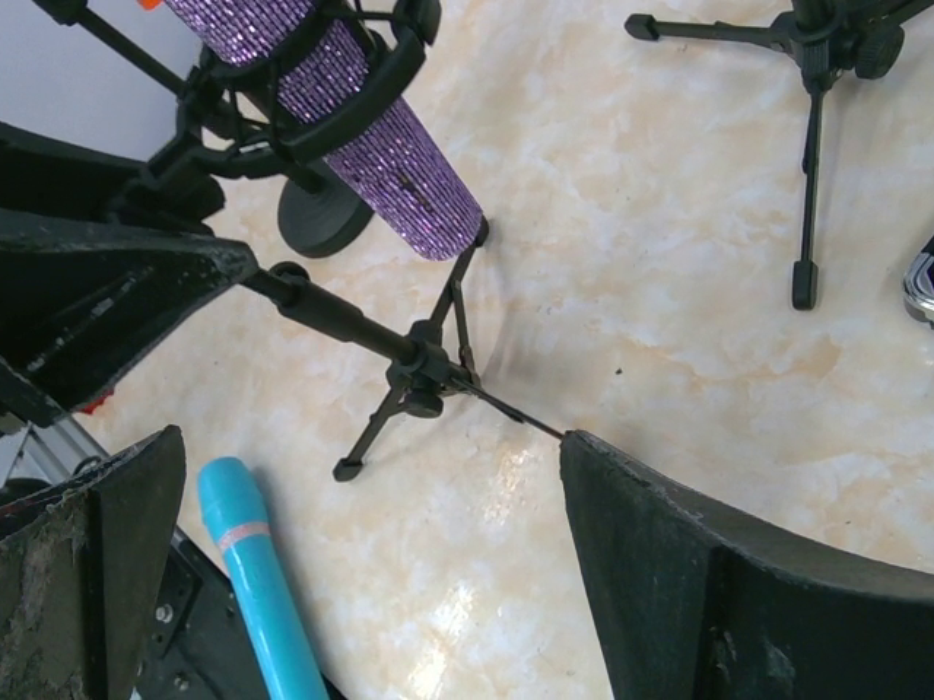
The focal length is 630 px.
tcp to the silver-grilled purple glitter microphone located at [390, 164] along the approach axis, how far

approx. 0.135 meters

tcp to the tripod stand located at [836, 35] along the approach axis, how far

approx. 0.203 meters

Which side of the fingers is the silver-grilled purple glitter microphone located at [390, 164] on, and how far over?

0.005 meters right

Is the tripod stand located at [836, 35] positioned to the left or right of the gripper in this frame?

right

